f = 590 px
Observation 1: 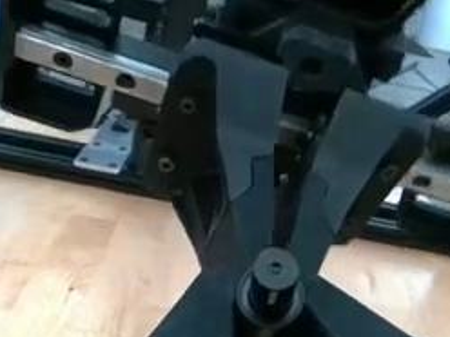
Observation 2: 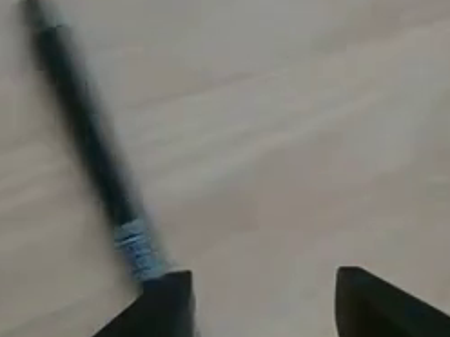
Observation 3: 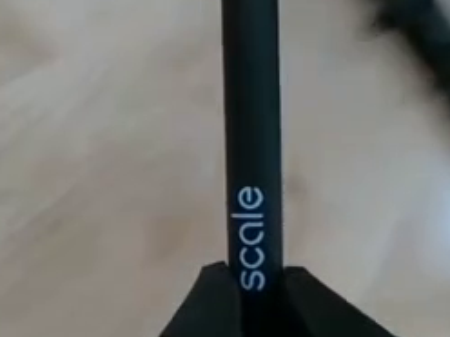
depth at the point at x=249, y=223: 101 millimetres.
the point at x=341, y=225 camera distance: 323 millimetres.
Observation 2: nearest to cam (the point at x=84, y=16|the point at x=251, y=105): The point at x=84, y=16.
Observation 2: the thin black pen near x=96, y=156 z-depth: 166 millimetres.
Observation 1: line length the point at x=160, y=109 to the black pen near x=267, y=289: 93 millimetres.
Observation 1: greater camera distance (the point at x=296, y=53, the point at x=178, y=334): The point at x=296, y=53.
